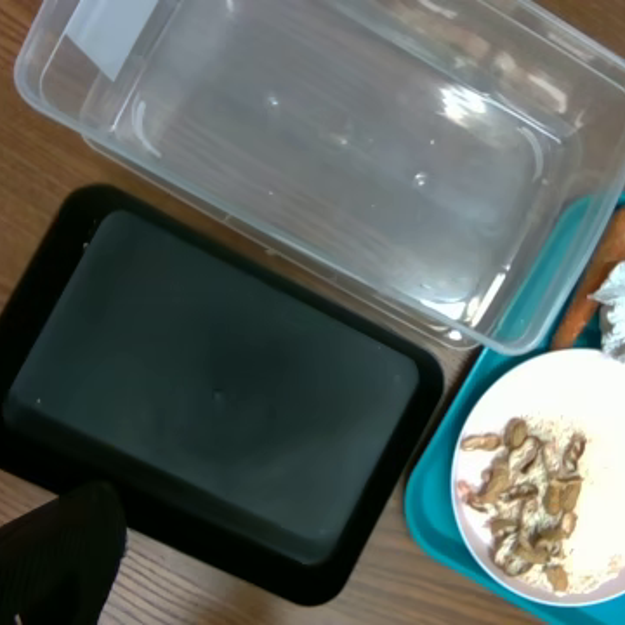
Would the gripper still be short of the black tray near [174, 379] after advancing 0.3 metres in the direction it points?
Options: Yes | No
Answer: No
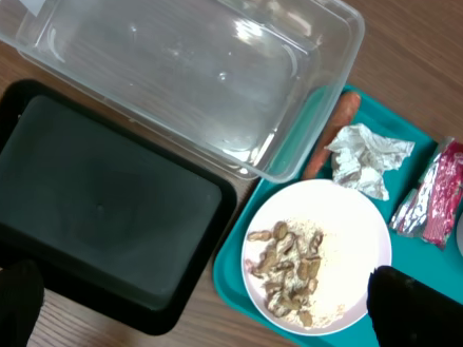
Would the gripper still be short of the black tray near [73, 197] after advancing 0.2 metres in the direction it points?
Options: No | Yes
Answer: Yes
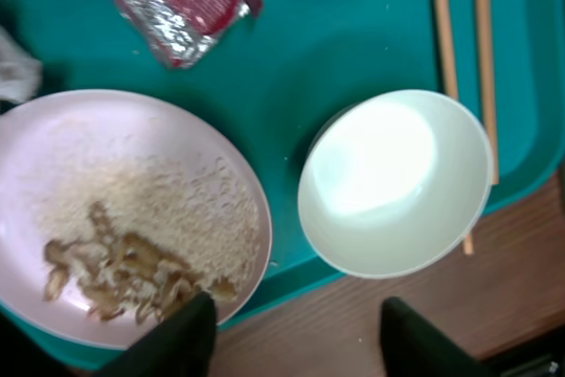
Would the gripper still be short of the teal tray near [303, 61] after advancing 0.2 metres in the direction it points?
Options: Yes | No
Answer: No
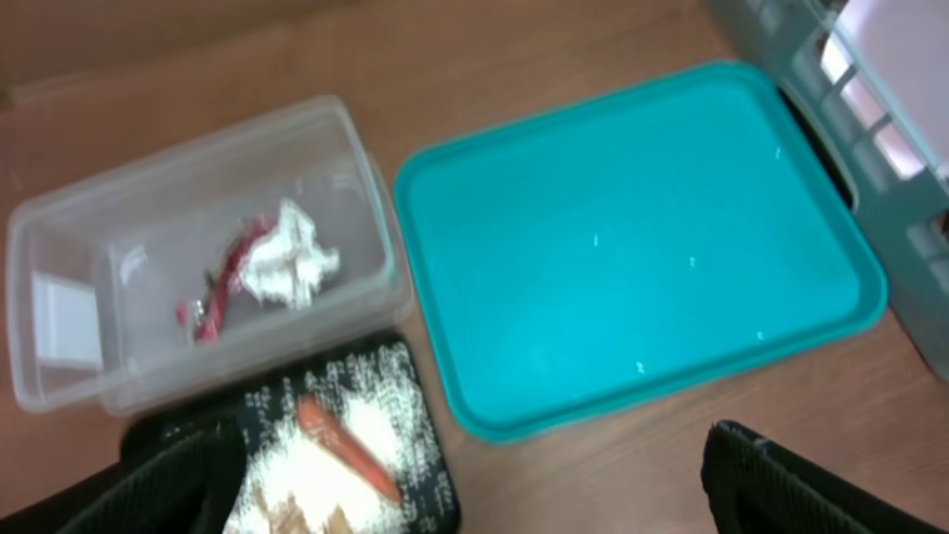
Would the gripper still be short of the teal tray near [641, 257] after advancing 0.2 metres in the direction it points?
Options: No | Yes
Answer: Yes
